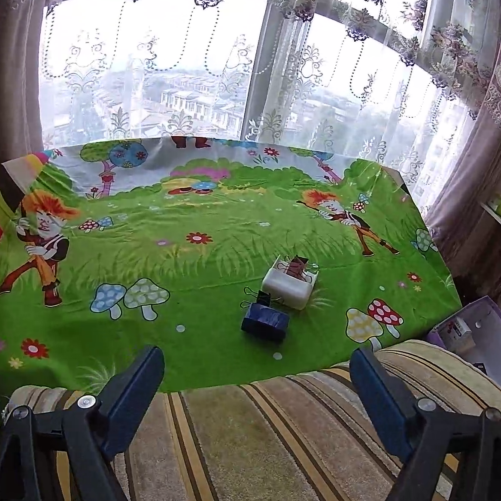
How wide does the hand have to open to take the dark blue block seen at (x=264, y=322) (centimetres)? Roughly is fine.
Looks like 5 centimetres.
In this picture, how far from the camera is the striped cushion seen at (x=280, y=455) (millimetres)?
About 140 millimetres from the camera.
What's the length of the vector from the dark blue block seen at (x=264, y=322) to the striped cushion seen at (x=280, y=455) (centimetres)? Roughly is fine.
My estimate is 16 centimetres.
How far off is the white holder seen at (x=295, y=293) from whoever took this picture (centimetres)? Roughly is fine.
That's 33 centimetres.
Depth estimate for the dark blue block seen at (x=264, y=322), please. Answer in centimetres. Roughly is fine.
28 centimetres from the camera.
